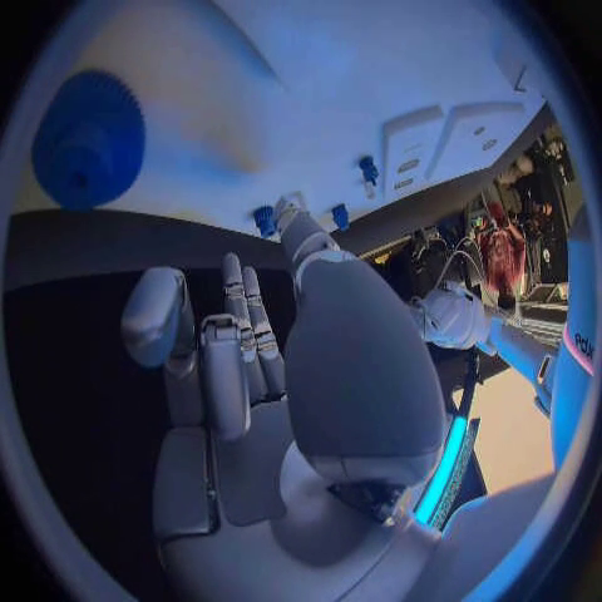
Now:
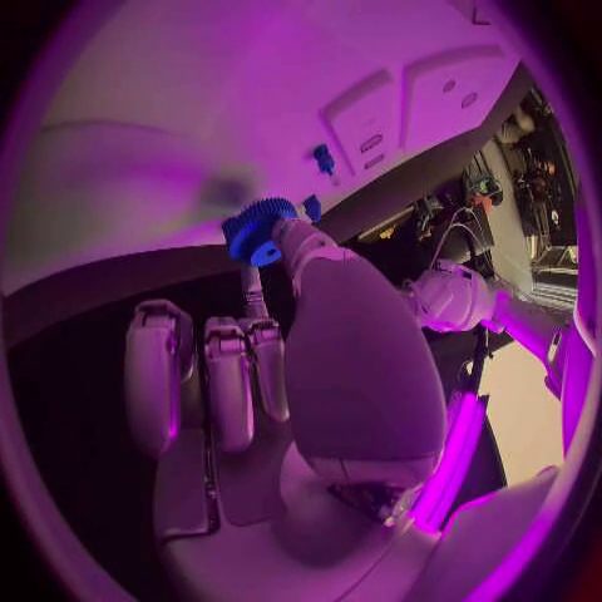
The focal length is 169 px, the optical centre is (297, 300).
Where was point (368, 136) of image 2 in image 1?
[409, 158]
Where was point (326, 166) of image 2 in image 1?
[371, 176]
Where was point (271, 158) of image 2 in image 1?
[326, 154]
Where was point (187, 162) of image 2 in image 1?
[254, 124]
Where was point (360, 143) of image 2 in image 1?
[401, 163]
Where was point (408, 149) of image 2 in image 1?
[431, 178]
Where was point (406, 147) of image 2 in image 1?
[431, 176]
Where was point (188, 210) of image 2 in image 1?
[230, 182]
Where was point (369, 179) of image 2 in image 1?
[394, 199]
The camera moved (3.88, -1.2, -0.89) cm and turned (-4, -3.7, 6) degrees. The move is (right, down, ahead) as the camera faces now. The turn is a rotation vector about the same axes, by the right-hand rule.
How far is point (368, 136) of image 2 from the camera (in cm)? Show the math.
Same point in image 1: (409, 158)
Lens distortion: too large to triangulate
Estimated depth ≈ 11.1 cm
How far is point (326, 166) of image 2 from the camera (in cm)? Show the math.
Same point in image 1: (371, 176)
Lens distortion: too large to triangulate
Estimated depth ≈ 12.4 cm
